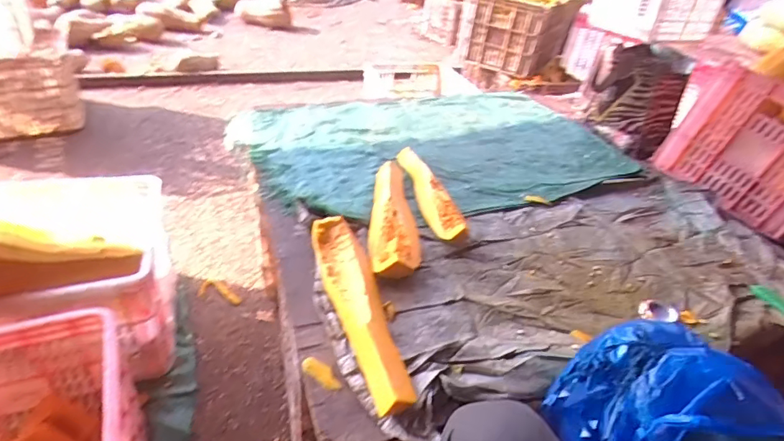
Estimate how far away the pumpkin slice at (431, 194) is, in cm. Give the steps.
Endpoints: (401, 150), (457, 237)
Actual size ≈ 20.8 cm
Size in pixels = sqrt((457 - 401)^2 + (237 - 150)^2) = 103 px
Focal length ≈ 470 px
Distance = focal length * actual size / size in pixels = 470 * 20.8 / 103 = 94.9 cm
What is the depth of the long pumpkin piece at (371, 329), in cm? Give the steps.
Endpoints: (326, 217), (395, 412)
Actual size ≈ 30.4 cm
Size in pixels = sqrt((395 - 326)^2 + (412 - 217)^2) = 207 px
Distance = focal length * actual size / size in pixels = 470 * 30.4 / 207 = 69.0 cm
